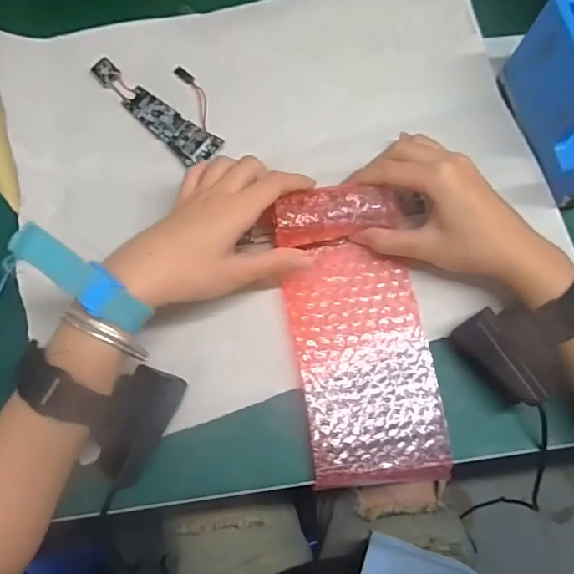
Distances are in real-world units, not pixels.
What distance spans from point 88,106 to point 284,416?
279 mm

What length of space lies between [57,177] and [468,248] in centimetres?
30.3

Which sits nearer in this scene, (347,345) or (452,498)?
(347,345)

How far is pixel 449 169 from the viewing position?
33.4 centimetres

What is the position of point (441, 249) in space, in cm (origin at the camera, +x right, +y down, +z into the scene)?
(10.3, -2.4, 34.0)

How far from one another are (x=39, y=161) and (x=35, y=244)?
0.484 ft

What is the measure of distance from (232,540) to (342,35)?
496mm

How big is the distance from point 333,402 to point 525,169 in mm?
241

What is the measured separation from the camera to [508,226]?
33.2 centimetres

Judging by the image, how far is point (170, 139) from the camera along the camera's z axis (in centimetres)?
39.9

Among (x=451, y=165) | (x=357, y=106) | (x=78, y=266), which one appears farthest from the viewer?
(x=357, y=106)

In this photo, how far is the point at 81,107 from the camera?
0.399 metres

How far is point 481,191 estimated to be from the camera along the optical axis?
13.35 inches

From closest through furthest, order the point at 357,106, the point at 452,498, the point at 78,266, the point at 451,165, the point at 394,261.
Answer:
the point at 78,266 < the point at 451,165 < the point at 394,261 < the point at 357,106 < the point at 452,498

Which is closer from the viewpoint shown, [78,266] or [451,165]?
[78,266]

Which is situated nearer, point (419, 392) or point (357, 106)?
point (419, 392)

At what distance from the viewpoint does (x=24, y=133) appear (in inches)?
15.16

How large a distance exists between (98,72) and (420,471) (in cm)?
38.5

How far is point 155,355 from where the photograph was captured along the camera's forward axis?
0.331 metres

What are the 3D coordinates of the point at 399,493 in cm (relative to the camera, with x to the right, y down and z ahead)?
(12.6, 23.0, 53.8)

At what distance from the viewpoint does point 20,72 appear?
388mm

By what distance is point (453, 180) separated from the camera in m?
0.334

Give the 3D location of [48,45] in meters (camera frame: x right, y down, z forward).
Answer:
(-0.181, -0.182, 0.401)
